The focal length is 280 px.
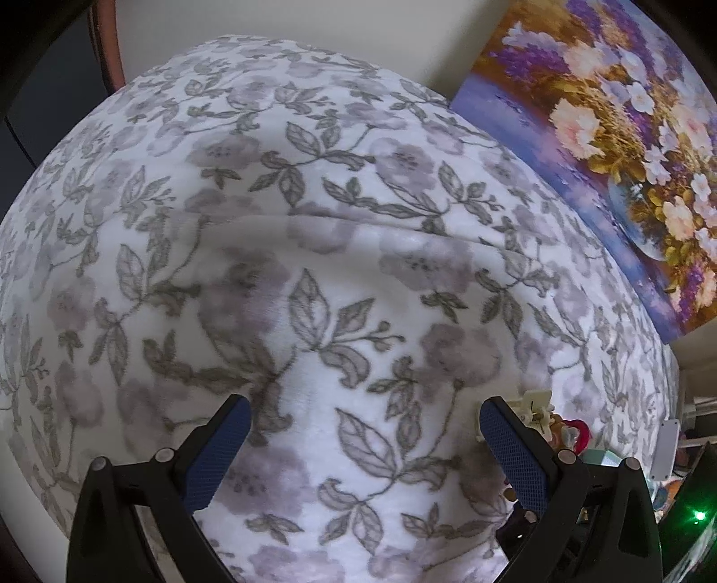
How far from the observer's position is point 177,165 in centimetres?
18.0

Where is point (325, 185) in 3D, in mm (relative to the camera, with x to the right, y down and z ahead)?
(-30, -104, 202)

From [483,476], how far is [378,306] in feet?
0.494

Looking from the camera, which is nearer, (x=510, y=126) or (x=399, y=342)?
(x=399, y=342)

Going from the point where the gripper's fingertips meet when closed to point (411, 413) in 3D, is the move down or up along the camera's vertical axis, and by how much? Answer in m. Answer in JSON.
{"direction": "down", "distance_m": 0.029}

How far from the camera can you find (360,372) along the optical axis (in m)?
0.170

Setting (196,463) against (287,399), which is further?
(287,399)

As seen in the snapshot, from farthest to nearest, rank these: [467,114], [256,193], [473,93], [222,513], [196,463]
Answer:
[467,114], [473,93], [256,193], [222,513], [196,463]

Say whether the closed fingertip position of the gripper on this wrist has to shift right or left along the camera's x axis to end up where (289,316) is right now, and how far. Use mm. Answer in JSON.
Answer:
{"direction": "left", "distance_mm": 46}

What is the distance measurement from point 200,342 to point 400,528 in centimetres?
18.2

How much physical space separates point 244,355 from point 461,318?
0.501 feet

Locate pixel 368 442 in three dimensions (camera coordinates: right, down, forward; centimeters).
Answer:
(0.3, 7.9, 16.0)

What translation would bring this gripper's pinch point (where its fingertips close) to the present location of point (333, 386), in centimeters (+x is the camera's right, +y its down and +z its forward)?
(-1.8, 0.9, 3.4)

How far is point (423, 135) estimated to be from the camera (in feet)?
0.809

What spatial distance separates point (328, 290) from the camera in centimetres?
18.0

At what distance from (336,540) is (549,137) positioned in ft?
1.516

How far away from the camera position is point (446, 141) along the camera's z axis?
252 mm

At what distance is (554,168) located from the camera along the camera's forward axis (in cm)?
26.2

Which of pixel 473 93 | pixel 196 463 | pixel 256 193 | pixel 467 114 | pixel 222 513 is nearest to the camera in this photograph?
pixel 196 463

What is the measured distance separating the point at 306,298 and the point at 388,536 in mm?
174

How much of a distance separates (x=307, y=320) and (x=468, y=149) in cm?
26.4

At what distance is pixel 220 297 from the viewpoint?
162 mm

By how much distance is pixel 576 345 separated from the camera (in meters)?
0.218

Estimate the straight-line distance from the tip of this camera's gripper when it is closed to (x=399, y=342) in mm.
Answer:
59

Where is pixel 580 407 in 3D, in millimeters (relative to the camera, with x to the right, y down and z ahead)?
(217, 91, 200)

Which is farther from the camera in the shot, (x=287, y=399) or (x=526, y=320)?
(x=526, y=320)

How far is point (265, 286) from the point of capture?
170 millimetres
